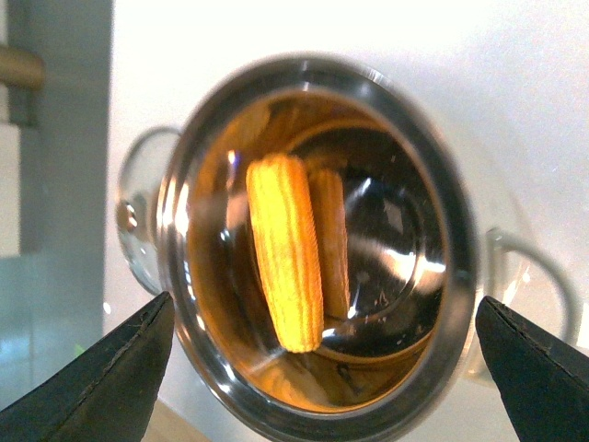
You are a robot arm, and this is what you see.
The actual distance between the spot at (148, 107) and the spot at (99, 389) is close to 20 inches.
The spot at (214, 270) lies at a distance from the spot at (401, 319) of about 6 inches.
Between the spot at (568, 239) and the spot at (208, 314), the distance is 11 inches.
Looking through the camera, the spot at (148, 107) is about 20 inches away.
The camera is separated from the spot at (401, 319) by 11 inches.
Seen from the camera, the spot at (568, 239) lies at a depth of 10 inches.
